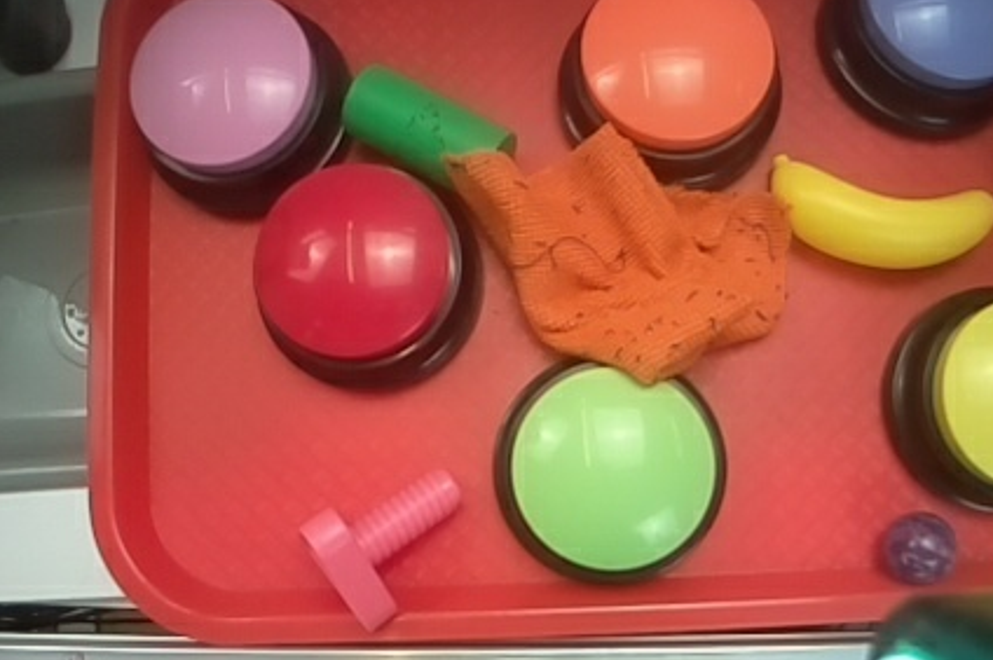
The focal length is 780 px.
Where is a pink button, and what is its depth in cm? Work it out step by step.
Position in the image: (228, 80)
Endpoints: (178, 5), (276, 168)
Apparent size = √((276 − 178)² + (168 − 5)²) = 190 px
Physical size ≈ 7.1 cm
Depth = focal length × physical size ÷ apparent size = 780 × 7.1 ÷ 190 = 29.1 cm
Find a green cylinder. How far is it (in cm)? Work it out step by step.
Position in the image: (429, 122)
Endpoints: (405, 165), (442, 97)
Apparent size = √((442 − 405)² + (165 − 97)²) = 77 px
Physical size ≈ 2.8 cm
Depth = focal length × physical size ÷ apparent size = 780 × 2.8 ÷ 77 = 28.4 cm
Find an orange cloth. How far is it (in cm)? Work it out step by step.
Position in the image: (628, 263)
Endpoints: (453, 184), (778, 322)
Apparent size = √((778 − 453)² + (322 − 184)²) = 353 px
Physical size ≈ 12.9 cm
Depth = focal length × physical size ÷ apparent size = 780 × 12.9 ÷ 353 = 28.5 cm
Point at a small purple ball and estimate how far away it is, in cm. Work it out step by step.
Position in the image: (914, 553)
Endpoints: (879, 550), (956, 550)
Apparent size = 956 − 879 = 77 px
Physical size ≈ 2.8 cm
Depth = focal length × physical size ÷ apparent size = 780 × 2.8 ÷ 77 = 28.4 cm
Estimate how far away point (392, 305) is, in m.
0.265
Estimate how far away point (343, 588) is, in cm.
26.1
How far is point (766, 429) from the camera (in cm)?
29.9
